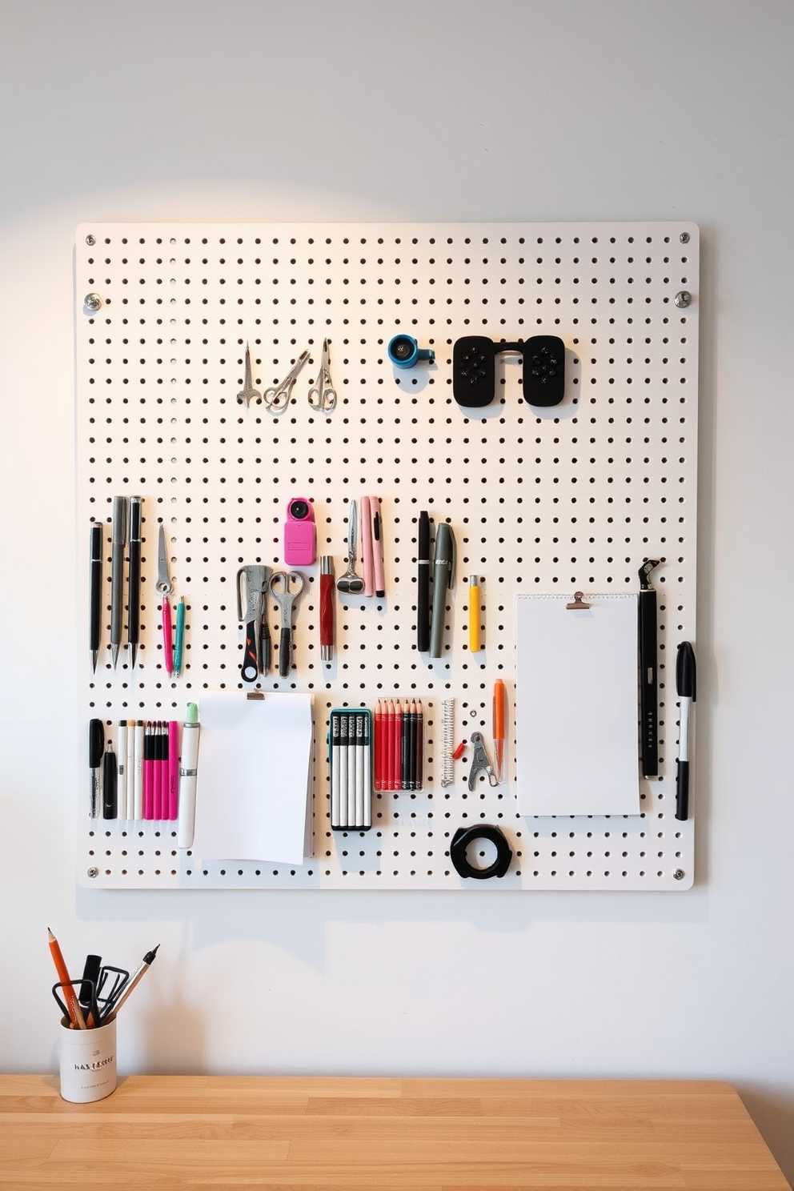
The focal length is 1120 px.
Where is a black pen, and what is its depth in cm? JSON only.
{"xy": [647, 671], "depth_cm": 100.6}
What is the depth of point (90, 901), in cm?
103.4
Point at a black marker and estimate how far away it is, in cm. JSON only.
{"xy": [687, 700], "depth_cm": 100.5}
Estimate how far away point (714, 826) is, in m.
1.029
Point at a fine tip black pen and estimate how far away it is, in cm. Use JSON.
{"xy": [117, 573], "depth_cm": 101.1}
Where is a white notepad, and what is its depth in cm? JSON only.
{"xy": [578, 707], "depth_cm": 100.7}
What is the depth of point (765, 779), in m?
1.028
